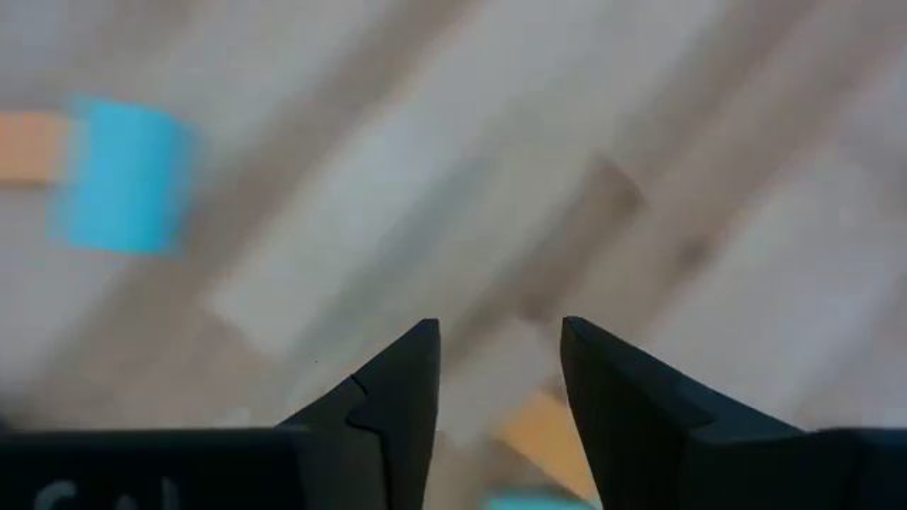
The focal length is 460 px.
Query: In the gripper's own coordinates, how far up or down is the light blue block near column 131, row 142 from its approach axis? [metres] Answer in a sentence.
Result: The up/down move of the end effector in its own frame that lines it up with the light blue block near column 131, row 142 is 0.037 m up.
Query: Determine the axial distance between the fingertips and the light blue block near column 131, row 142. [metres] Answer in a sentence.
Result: In the pointing direction, the distance still to close between the jaws and the light blue block near column 131, row 142 is 0.095 m.
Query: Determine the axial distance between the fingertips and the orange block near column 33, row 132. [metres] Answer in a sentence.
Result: In the pointing direction, the distance still to close between the jaws and the orange block near column 33, row 132 is 0.108 m.
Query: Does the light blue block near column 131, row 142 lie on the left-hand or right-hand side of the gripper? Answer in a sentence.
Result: Measured against the claw, the light blue block near column 131, row 142 lies left.
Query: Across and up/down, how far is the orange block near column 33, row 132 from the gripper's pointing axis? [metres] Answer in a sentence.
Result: The sideways and vertical offset from the gripper's axis to the orange block near column 33, row 132 is 0.196 m to the left and 0.040 m up.
